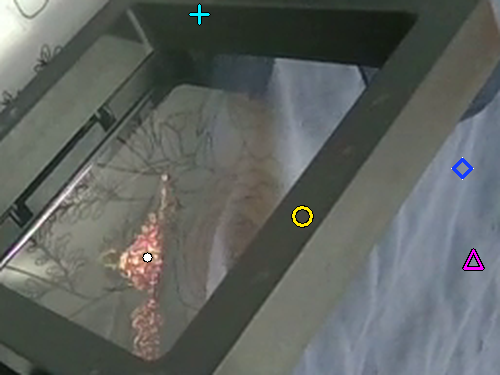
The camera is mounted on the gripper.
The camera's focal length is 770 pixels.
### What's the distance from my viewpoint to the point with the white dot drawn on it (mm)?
103 mm from the camera.

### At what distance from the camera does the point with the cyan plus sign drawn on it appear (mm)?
127 mm from the camera.

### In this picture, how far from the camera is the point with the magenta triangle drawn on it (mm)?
Somewhere near 298 mm.

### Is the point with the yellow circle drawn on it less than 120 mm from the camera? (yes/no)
Yes

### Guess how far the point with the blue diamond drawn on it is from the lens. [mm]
Close to 272 mm.

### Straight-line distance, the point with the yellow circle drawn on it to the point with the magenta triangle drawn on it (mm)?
About 228 mm, straight-line.

